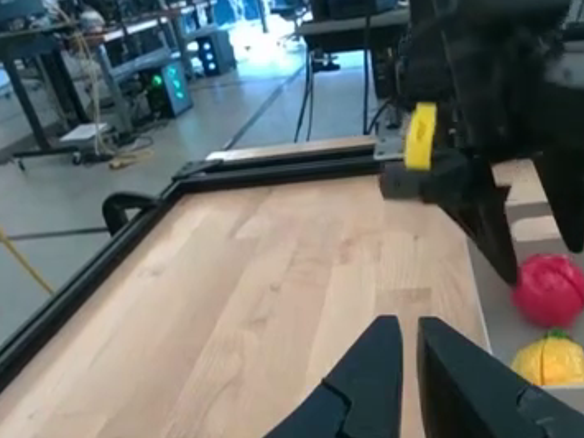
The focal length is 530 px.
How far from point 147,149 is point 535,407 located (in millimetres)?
4043

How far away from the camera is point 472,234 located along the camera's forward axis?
0.329 metres

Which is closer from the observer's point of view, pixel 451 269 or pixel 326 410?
pixel 326 410

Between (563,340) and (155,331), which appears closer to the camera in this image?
(563,340)

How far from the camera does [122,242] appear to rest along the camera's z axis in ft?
2.126

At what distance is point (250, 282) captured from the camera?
1.746ft

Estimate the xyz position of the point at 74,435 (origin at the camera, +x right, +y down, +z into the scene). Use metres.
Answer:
(-0.155, 0.157, 0.397)

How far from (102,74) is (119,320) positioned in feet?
12.555

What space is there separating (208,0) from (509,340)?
183.10 inches

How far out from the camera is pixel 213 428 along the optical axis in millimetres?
369

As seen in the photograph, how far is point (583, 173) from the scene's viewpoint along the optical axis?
32.0 centimetres

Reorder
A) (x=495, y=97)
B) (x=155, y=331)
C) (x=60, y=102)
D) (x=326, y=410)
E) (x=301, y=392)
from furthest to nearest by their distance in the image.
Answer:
(x=60, y=102)
(x=155, y=331)
(x=301, y=392)
(x=495, y=97)
(x=326, y=410)

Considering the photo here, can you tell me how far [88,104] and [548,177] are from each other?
14.115 ft

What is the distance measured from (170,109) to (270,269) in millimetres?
4130

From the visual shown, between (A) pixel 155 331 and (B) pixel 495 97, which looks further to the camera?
(A) pixel 155 331

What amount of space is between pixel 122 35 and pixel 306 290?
13.177 ft

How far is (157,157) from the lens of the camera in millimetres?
3722

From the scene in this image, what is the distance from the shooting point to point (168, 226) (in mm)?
697

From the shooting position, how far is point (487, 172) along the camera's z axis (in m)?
0.291

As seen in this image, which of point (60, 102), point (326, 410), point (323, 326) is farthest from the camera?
point (60, 102)

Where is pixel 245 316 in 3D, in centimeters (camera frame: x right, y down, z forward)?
(-4.0, 8.8, 48.1)

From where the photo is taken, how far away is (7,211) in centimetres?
342.4

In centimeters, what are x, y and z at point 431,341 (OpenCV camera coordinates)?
(2.4, 2.1, 8.9)
